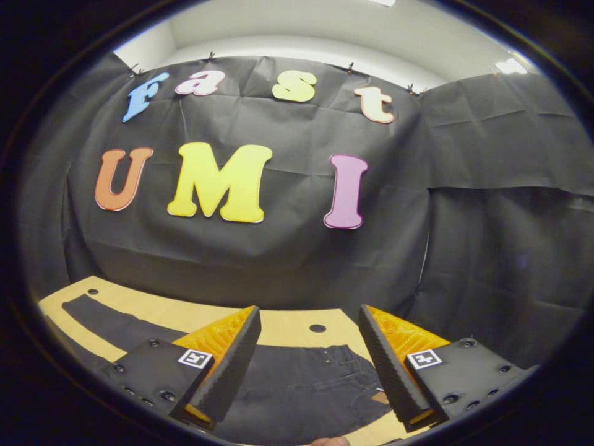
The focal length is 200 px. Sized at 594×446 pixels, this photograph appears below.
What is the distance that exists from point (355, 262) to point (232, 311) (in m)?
0.51

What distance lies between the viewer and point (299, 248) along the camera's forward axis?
66.8 cm

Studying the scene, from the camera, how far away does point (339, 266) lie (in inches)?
28.43

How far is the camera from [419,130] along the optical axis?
0.77 meters

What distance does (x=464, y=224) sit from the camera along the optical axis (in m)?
0.60

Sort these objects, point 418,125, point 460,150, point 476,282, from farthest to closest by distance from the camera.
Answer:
point 418,125, point 460,150, point 476,282

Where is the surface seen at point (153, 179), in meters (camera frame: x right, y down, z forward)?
(-0.514, -0.179, 0.555)

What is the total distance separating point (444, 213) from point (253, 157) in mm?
826

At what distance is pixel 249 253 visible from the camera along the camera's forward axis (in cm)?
62.9

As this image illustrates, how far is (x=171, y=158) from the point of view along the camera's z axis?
0.56 meters

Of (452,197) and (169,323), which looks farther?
(452,197)

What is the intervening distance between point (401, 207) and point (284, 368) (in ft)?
2.60

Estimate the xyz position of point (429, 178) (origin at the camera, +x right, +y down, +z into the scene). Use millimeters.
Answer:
(623, -251, 770)

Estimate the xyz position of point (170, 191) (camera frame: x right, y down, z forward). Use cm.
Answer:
(-43.6, -12.6, 57.3)

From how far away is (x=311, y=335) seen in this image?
488 millimetres

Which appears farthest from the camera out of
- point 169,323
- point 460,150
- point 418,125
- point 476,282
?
point 418,125

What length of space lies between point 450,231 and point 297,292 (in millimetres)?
707

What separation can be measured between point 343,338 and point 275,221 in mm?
466

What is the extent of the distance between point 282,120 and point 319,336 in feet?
2.77

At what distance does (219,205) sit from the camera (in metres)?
0.61

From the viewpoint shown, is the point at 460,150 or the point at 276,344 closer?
the point at 276,344

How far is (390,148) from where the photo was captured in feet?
2.40

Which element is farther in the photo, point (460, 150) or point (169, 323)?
point (460, 150)
